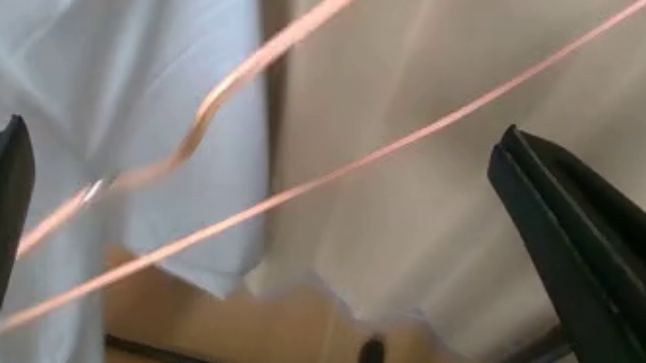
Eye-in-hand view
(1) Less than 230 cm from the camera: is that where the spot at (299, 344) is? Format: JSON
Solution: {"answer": true}
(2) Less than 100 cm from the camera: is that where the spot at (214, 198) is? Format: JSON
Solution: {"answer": true}
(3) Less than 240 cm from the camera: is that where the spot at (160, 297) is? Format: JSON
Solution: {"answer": true}
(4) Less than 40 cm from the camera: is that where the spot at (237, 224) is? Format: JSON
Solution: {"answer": false}
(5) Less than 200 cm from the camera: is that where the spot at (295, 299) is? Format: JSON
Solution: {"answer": true}
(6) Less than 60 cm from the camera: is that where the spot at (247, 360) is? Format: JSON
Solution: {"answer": false}
